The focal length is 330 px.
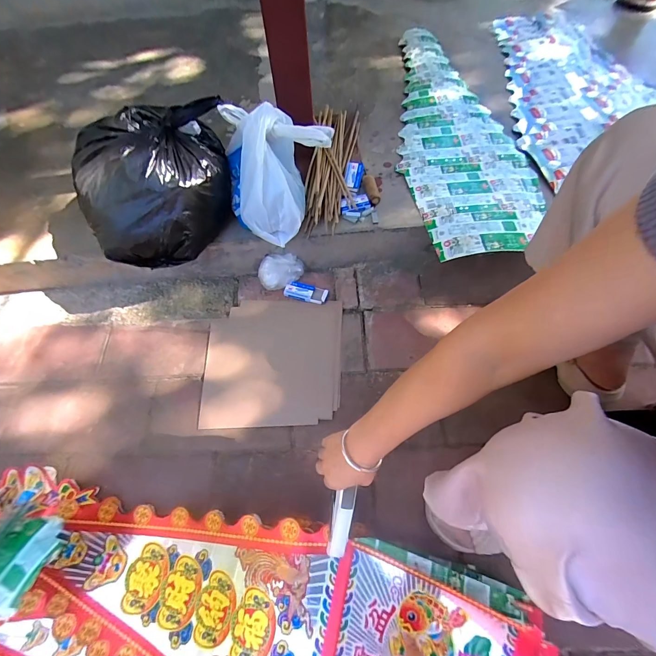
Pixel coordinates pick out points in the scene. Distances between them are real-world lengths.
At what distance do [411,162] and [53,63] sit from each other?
49.36 inches

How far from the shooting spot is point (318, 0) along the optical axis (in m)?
1.08

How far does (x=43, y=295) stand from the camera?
0.81 meters

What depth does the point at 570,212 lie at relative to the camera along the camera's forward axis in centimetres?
43.4

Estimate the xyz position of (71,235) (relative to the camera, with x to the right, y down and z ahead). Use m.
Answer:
(-0.586, -0.211, 0.742)

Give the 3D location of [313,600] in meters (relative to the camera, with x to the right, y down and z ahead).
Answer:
(-0.022, 0.411, 0.496)

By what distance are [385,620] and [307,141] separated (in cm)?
77.8

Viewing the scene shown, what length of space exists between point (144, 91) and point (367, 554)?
1.31 m

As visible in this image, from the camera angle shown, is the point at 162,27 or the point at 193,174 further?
the point at 162,27

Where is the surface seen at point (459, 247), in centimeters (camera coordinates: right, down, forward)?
(27.0, -16.6, 67.3)

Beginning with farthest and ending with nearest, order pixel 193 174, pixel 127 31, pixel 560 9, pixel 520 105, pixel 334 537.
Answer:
pixel 127 31 > pixel 560 9 > pixel 520 105 > pixel 193 174 > pixel 334 537

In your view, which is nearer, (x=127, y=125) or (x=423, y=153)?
(x=127, y=125)

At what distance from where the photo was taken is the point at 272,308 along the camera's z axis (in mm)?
769

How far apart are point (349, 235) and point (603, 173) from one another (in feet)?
1.47

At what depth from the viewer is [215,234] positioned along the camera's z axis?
0.69 m

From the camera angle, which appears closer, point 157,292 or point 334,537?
point 334,537

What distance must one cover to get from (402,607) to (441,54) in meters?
1.33

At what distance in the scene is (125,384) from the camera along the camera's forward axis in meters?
0.71

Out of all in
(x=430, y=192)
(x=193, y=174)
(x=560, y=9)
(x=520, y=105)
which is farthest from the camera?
(x=560, y=9)

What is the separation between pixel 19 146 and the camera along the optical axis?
2.979 feet

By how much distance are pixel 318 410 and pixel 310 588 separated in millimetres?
284

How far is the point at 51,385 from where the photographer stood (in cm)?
71.2

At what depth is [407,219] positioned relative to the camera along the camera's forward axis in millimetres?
732
